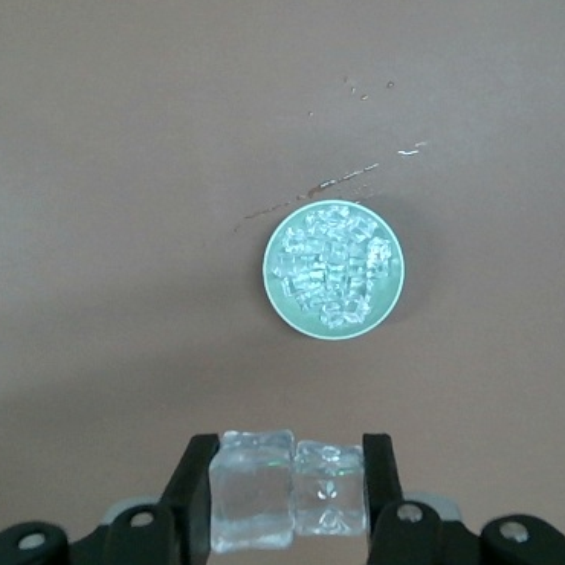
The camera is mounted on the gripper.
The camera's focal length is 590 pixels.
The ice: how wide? 10.1 centimetres.
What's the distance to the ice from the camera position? 58.9 centimetres.
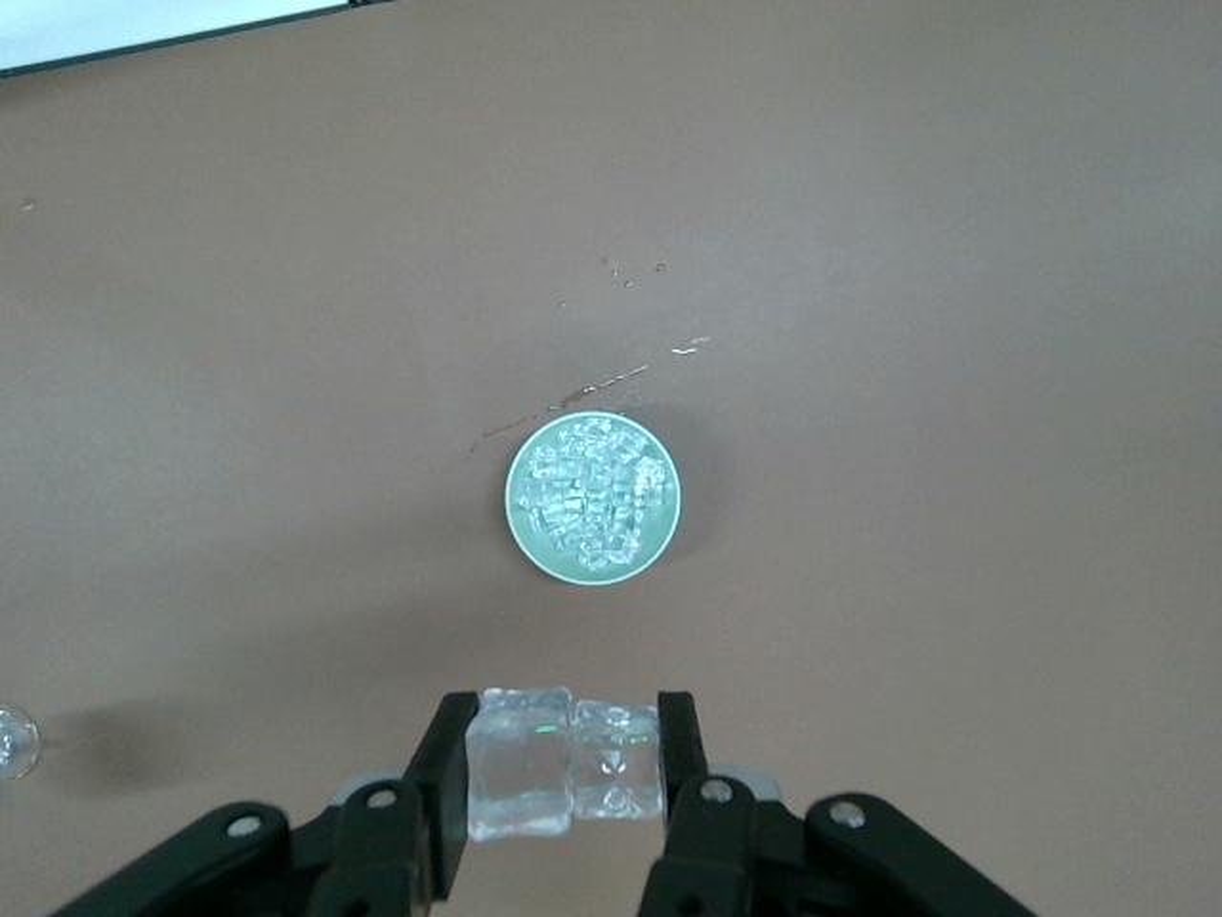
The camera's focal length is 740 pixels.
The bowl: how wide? 13.6 centimetres.
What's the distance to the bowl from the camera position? 59.2 centimetres.
